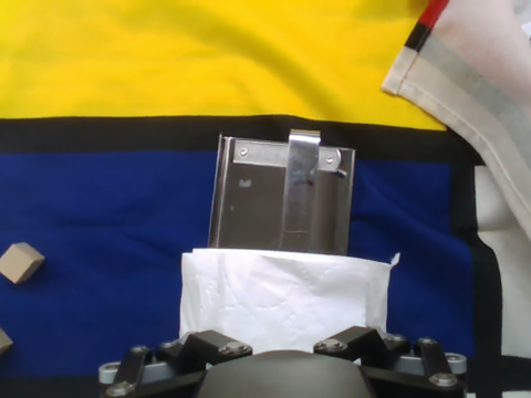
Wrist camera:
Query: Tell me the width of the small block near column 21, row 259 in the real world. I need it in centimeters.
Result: 2.2 centimeters.
